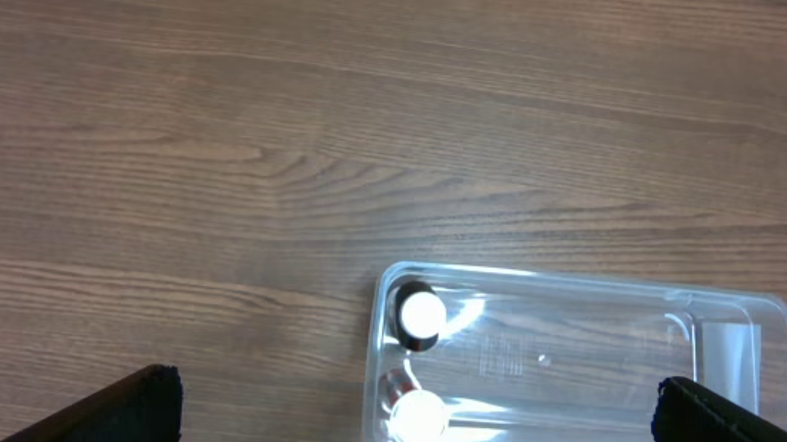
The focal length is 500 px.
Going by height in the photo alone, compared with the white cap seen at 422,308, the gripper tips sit lower.
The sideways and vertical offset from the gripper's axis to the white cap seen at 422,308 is 0.004 meters right and 0.123 meters down.
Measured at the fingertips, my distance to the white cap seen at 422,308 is 0.230 meters.
